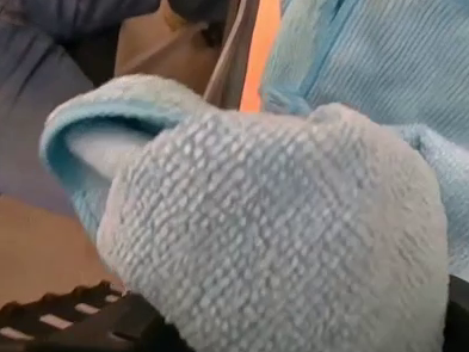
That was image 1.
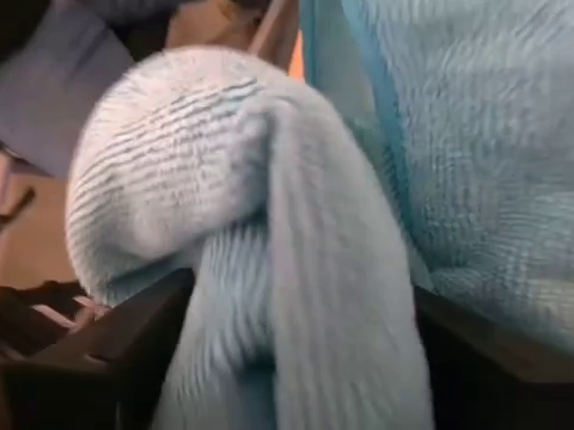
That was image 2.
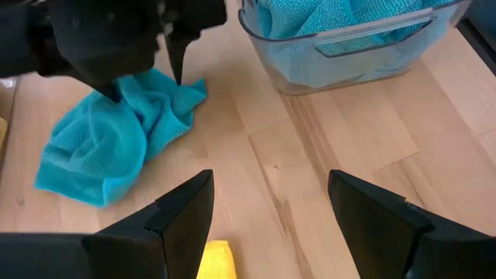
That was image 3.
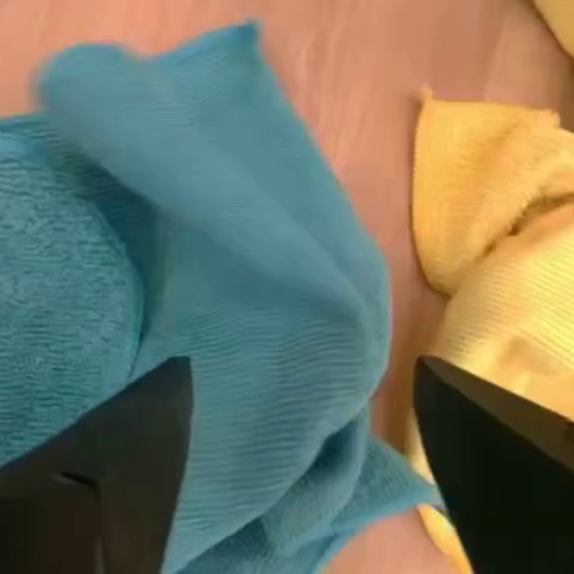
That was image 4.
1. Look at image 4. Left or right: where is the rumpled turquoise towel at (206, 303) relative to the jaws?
My answer: left.
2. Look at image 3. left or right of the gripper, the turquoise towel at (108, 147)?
Hmm, left.
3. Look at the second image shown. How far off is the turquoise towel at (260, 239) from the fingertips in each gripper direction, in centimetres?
Shift 0.9 cm left, 2.4 cm up and 2.3 cm back.
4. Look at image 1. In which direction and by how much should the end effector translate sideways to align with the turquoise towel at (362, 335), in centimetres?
0.7 cm right, more or less.
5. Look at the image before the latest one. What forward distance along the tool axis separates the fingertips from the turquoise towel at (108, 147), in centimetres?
13.5 cm more.
